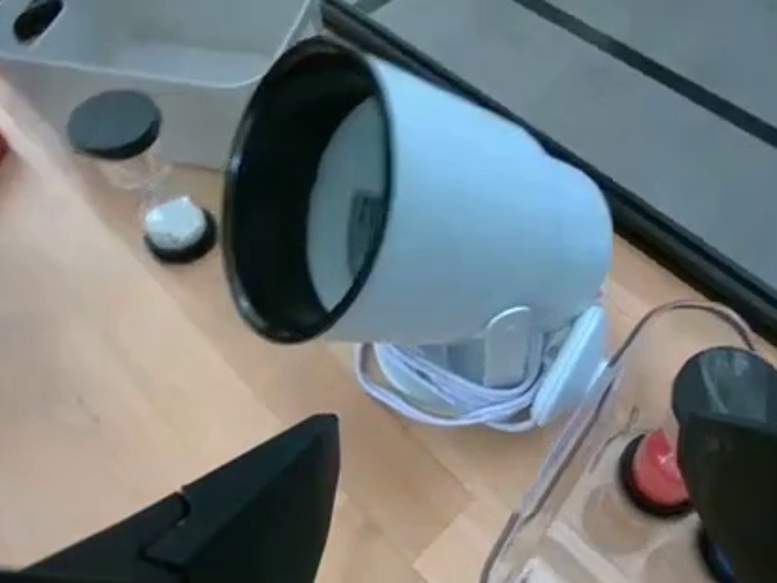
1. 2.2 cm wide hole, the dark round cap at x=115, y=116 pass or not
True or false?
False
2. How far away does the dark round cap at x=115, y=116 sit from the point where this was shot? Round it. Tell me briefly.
32 cm or so.
